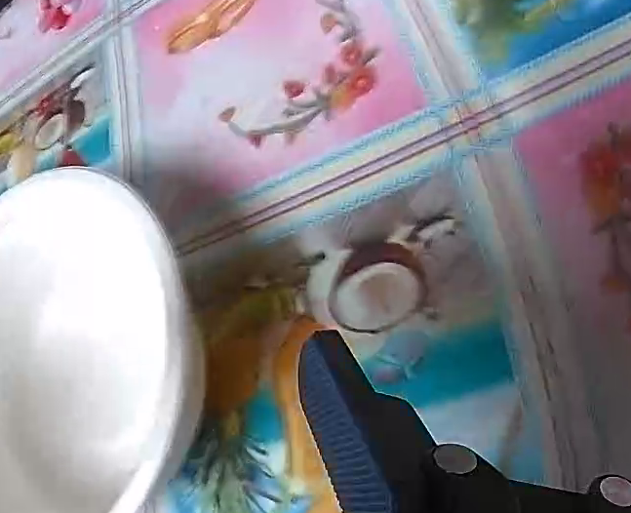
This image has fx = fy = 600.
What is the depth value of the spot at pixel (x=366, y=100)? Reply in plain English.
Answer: From where the picture was taken, the spot at pixel (x=366, y=100) is about 20.8cm away.
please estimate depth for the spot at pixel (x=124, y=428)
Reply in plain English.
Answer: Relative to the camera, the spot at pixel (x=124, y=428) sits at a depth of 21.2cm.
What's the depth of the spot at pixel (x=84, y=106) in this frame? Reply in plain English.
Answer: The z-distance from the camera to the spot at pixel (x=84, y=106) is 28.1cm.
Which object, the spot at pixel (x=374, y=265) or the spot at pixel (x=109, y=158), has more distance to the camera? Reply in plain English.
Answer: Between the spot at pixel (x=374, y=265) and the spot at pixel (x=109, y=158), the object deeper in the scene is the spot at pixel (x=109, y=158).
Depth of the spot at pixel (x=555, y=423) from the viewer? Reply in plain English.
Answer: From the lens, the spot at pixel (x=555, y=423) is about 15.3cm away.
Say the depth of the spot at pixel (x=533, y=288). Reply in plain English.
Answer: The camera is separated from the spot at pixel (x=533, y=288) by 16.6cm.
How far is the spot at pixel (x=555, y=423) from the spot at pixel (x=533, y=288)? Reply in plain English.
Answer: The distance separating the spot at pixel (x=555, y=423) and the spot at pixel (x=533, y=288) is roughly 3.8cm.
